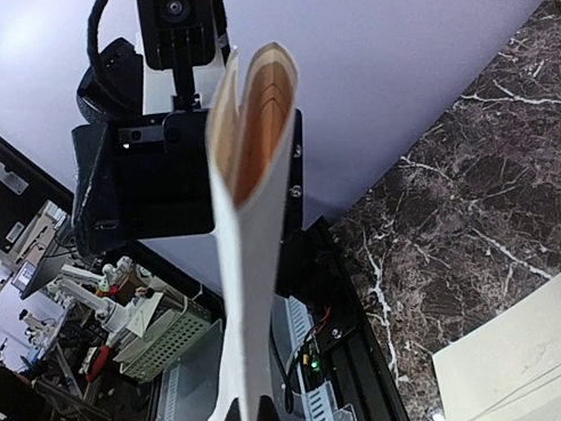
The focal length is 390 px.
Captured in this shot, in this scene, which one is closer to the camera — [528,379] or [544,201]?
[528,379]

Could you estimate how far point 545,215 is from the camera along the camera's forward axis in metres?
0.370

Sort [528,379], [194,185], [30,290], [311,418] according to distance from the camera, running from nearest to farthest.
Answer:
1. [194,185]
2. [528,379]
3. [311,418]
4. [30,290]

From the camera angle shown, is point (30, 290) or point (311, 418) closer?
point (311, 418)

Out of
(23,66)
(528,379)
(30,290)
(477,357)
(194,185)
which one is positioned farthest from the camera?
(30,290)

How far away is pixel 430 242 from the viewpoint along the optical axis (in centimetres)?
49.8

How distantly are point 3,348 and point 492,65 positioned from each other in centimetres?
386.0

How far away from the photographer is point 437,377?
359 millimetres

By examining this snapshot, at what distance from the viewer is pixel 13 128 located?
2.009 feet

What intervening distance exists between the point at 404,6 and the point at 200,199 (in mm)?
599

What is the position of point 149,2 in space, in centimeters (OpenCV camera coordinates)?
(-6.0, -9.9, 16.0)

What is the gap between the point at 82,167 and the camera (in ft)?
0.497

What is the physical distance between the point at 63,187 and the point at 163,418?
20.38 inches

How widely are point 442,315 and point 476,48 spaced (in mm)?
534

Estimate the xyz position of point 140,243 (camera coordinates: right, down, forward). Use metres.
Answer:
(-0.279, 0.066, 0.747)

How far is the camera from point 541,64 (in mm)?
502

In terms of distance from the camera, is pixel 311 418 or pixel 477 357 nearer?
pixel 477 357

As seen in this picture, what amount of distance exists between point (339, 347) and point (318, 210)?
31.2cm

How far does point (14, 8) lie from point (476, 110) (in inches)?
32.34

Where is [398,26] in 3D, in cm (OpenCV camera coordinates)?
(21.5, -32.6, 62.7)

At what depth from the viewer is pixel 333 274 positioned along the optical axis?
60.1cm

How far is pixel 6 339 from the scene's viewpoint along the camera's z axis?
9.297 ft

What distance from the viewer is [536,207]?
387mm
